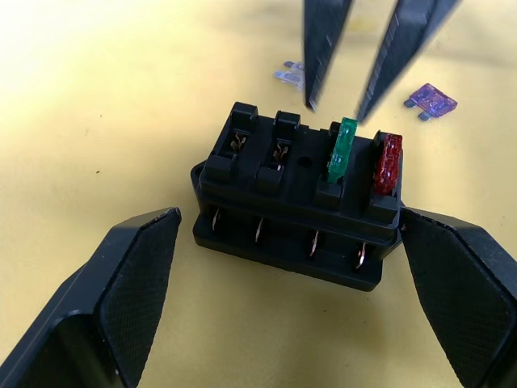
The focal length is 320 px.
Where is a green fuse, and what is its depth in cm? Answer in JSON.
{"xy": [340, 157], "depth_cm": 9.0}
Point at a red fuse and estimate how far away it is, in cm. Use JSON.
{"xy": [386, 174], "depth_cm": 8.8}
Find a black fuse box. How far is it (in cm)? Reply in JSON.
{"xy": [271, 209], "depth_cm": 9.6}
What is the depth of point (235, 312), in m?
0.103
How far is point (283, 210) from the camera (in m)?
0.095
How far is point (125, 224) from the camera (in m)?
0.079
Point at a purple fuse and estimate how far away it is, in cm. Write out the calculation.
Position in the image: (435, 104)
Opposite edges: (417, 91), (443, 115)
Size in pixels = sqrt((443 - 417)^2 + (115 - 91)^2) = 35 px
Real size ≈ 1.8 cm
Depth = focal length * real size / size in pixels = 320 * 1.8 / 35 = 16.5 cm
